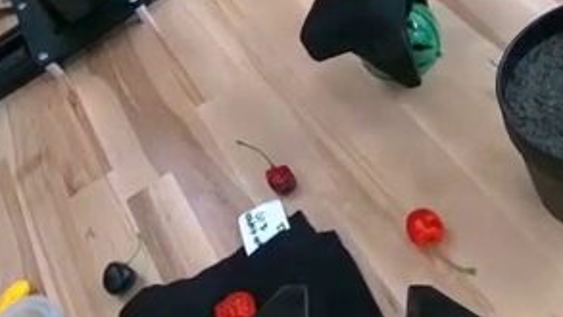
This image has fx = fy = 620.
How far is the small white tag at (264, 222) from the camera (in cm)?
45.2
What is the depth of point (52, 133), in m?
0.59
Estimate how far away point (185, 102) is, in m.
0.56
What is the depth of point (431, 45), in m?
0.46
